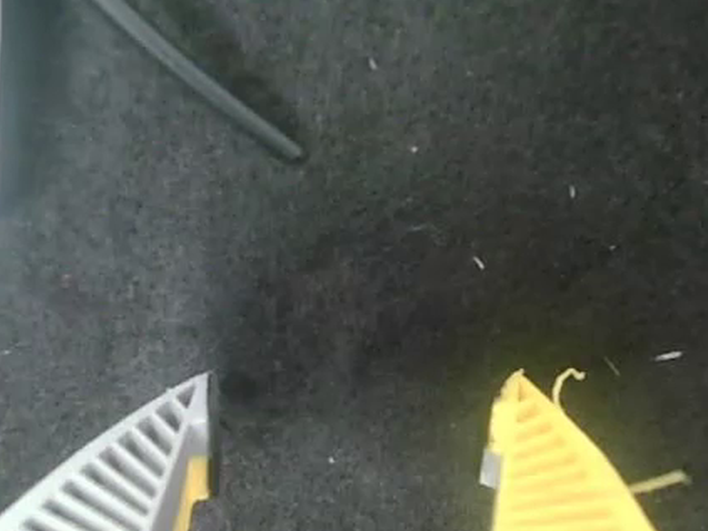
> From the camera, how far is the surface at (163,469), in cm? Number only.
9.2
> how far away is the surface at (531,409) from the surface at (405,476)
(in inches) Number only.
1.2
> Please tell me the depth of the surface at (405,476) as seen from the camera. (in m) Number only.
0.136
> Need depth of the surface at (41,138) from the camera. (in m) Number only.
0.111
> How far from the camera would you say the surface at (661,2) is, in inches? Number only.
4.5
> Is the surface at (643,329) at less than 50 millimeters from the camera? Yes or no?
no
